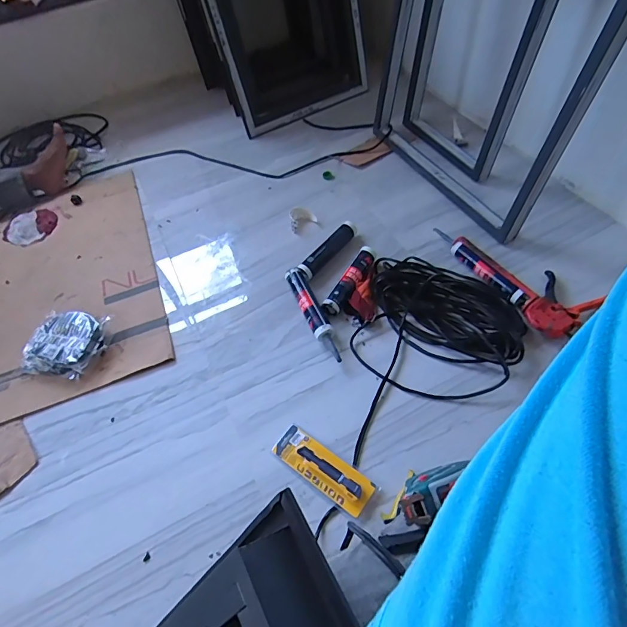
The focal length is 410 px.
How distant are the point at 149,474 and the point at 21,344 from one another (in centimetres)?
52.1

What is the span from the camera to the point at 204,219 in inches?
49.79

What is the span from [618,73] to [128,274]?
1273 mm

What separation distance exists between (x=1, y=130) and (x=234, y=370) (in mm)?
1533

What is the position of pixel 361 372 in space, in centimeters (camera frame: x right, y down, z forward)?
(10.9, 13.3, 92.0)

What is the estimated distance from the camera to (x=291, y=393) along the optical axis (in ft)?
2.969

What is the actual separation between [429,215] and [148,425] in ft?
3.050

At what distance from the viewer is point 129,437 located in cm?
88.5

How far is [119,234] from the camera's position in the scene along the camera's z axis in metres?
1.255

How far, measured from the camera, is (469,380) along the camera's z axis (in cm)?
88.8

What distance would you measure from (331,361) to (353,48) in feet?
4.127

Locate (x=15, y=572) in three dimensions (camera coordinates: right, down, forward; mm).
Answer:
(-547, 476, 751)

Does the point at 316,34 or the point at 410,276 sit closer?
the point at 410,276

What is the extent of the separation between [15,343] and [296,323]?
0.722 metres

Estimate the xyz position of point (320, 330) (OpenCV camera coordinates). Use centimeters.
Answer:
(1.6, 4.0, 95.2)

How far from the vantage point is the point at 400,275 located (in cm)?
103.3

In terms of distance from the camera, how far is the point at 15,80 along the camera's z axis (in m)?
1.544

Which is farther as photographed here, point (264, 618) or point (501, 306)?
point (501, 306)

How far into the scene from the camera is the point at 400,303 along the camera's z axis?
3.286ft

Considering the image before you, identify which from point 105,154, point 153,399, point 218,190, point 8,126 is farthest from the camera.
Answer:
point 8,126

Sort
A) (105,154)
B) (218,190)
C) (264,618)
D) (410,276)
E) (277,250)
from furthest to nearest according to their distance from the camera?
(105,154), (218,190), (277,250), (410,276), (264,618)

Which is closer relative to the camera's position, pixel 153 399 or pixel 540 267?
pixel 153 399

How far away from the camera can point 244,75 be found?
4.650ft
